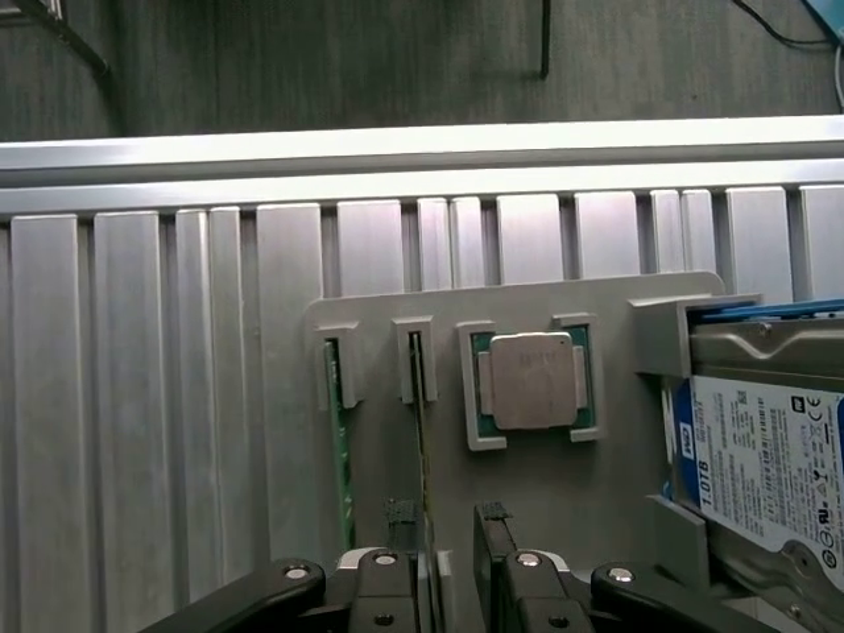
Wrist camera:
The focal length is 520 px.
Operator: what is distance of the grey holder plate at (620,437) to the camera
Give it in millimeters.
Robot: 252mm
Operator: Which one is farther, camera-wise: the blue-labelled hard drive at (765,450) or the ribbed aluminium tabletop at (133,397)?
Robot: the ribbed aluminium tabletop
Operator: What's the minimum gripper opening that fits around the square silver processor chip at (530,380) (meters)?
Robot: 0.038m
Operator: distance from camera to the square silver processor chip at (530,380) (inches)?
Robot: 9.3in
